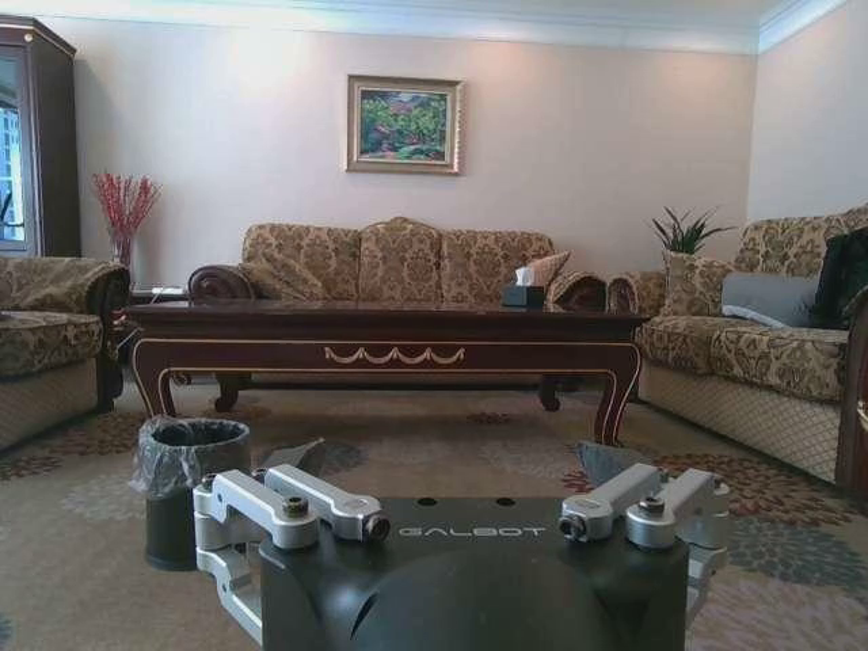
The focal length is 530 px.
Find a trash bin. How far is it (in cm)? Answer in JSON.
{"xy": [182, 450], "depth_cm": 104.8}
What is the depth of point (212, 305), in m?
1.776
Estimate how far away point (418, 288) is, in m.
3.408
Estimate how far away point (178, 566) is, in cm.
107.3
